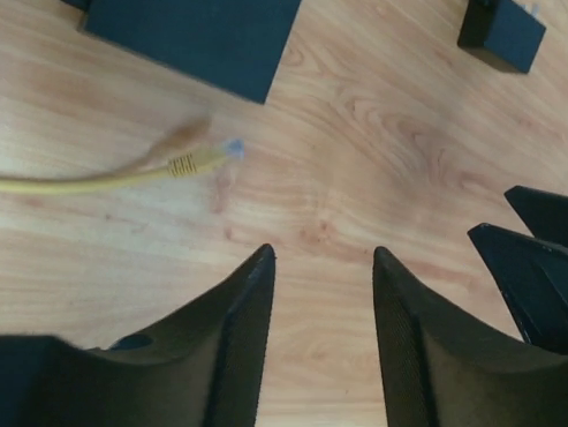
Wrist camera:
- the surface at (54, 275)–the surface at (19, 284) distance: 1.7 cm
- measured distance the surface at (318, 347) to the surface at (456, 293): 17.5 cm
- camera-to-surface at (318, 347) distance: 38.4 cm
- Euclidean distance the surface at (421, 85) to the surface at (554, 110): 21.1 cm
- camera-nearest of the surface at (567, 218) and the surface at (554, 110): the surface at (567, 218)
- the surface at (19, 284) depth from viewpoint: 25.4 cm
